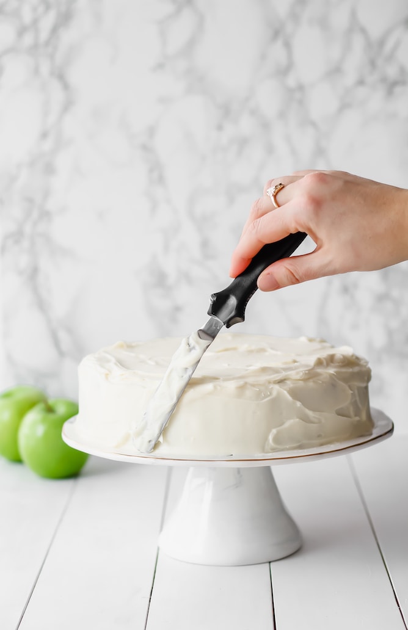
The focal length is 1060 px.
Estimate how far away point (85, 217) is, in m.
1.259
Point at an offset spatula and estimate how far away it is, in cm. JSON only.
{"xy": [203, 337], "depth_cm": 80.3}
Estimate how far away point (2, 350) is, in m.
1.299
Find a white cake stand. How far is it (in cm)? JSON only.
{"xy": [231, 500], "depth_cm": 89.3}
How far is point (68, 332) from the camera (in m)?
1.289
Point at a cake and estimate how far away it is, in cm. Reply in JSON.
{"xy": [227, 395], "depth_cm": 81.2}
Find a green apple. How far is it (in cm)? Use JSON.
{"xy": [49, 440], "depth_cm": 108.8}
